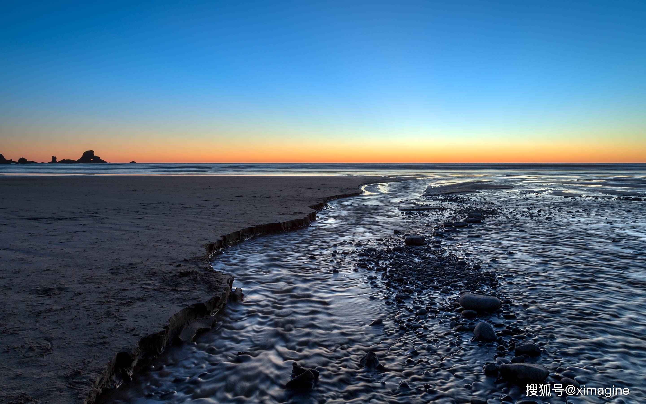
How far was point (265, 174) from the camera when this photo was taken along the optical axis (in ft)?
155

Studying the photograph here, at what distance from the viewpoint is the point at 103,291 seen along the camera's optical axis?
4469 mm

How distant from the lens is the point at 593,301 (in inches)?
196

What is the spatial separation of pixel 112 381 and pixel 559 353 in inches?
184

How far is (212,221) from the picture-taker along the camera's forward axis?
31.6ft

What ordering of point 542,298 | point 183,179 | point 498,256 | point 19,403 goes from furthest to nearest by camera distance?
point 183,179 → point 498,256 → point 542,298 → point 19,403

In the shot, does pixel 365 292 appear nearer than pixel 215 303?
No

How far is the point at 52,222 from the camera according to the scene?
8.80m

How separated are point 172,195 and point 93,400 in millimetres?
14949

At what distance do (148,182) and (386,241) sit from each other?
24349mm

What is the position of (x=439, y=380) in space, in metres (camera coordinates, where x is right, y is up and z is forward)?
(1.17, -1.79, 3.26)

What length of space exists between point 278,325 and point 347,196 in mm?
15039

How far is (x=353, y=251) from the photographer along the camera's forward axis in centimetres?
784

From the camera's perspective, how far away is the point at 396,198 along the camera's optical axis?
1861cm

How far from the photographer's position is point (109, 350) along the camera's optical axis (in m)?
3.18

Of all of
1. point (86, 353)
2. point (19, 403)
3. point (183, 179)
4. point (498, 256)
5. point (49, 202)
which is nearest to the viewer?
point (19, 403)

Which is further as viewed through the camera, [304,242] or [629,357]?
[304,242]

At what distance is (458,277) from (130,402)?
526cm

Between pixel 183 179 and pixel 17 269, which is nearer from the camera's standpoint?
pixel 17 269

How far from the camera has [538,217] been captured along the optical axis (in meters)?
12.1

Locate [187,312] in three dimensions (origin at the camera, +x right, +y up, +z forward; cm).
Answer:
(-175, -143, 420)

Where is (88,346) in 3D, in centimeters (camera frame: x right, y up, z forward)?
(-231, -142, 321)

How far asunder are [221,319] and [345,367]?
1.94 metres
